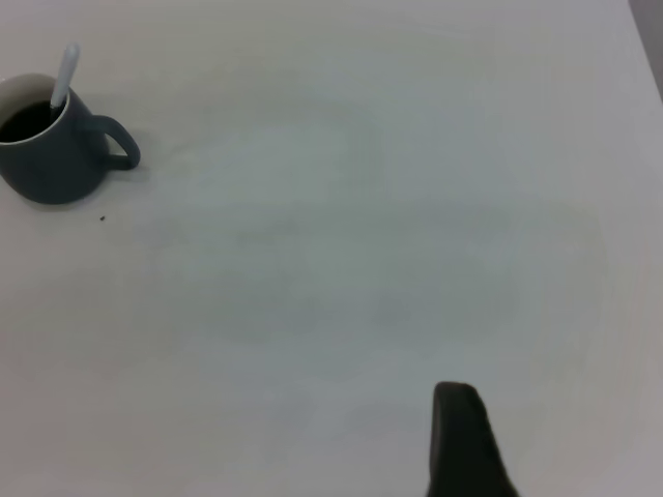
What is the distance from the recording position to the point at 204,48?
2.170ft

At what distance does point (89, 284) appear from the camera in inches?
21.01

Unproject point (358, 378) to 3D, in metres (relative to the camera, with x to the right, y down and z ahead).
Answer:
(0.025, 0.095, 0.479)

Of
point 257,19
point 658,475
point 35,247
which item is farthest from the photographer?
point 257,19

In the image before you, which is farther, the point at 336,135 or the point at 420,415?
the point at 336,135

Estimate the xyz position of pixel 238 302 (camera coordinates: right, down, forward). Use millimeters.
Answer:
(-72, 40, 518)

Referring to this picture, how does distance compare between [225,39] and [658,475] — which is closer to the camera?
[658,475]

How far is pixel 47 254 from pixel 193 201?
0.132 meters

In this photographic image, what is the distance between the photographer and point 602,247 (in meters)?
0.526

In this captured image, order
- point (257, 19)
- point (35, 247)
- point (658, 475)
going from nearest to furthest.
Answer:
point (658, 475) → point (35, 247) → point (257, 19)

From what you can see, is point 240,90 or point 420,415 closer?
point 420,415

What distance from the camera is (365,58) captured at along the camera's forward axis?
64.6cm

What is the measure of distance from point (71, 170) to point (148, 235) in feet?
0.272

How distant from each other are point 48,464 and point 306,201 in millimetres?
290

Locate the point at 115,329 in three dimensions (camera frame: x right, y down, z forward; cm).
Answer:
(-17.0, 6.2, 51.2)

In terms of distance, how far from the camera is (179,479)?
0.447 metres

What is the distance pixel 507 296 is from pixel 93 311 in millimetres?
337

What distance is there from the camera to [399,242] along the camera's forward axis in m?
0.536

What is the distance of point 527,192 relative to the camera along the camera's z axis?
557 mm

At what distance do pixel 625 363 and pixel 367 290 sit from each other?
0.660 feet

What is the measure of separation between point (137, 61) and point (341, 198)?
10.69 inches

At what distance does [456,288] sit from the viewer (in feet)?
1.682

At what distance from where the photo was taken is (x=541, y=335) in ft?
1.605
